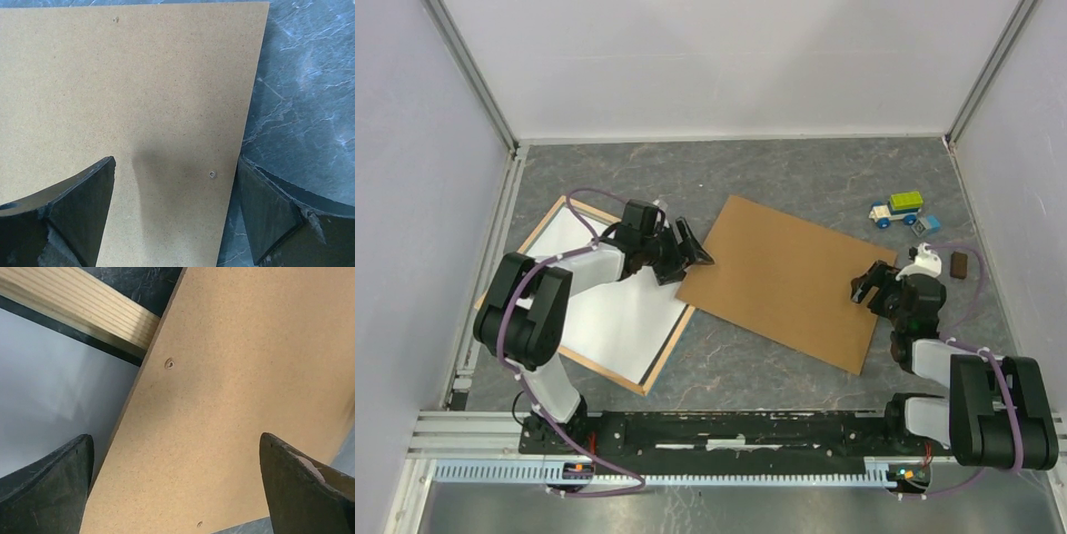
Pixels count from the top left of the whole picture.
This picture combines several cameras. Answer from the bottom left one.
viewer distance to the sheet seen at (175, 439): 168mm.
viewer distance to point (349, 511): 70mm.
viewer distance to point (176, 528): 213mm.
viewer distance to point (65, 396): 141mm.
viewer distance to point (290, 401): 255mm.
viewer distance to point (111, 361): 149mm.
